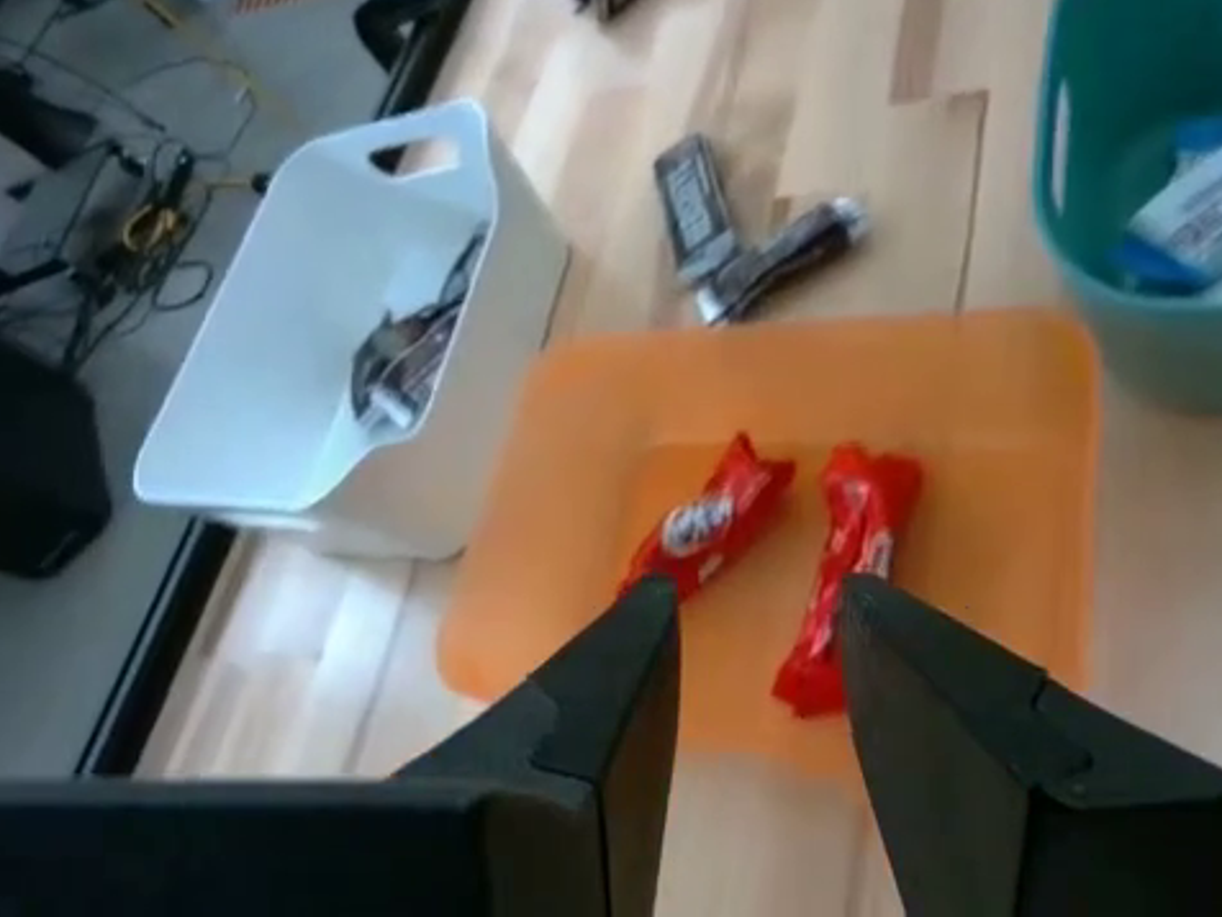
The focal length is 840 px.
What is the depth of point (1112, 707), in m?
0.230
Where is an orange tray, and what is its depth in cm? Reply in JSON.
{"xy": [966, 391], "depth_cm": 25.5}
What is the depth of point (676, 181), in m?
0.385
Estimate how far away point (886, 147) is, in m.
0.354
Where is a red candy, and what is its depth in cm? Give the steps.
Position in the image: (869, 484)
Edges: (792, 707), (880, 455)
Span in pixels = √((880 − 792)² + (707 − 455)²) = 267 px
True span ≈ 8.5 cm
Depth = focal length × true span / span in pixels = 840 × 8.5 / 267 = 26.7 cm
